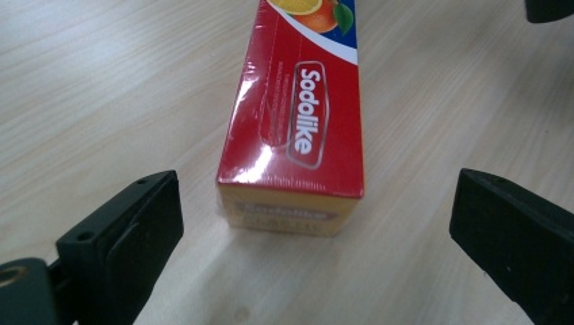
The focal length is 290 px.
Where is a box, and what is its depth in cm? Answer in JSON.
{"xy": [291, 182], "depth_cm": 10.3}
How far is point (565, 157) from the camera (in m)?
0.183
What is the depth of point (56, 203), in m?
0.143
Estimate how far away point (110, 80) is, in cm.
18.4
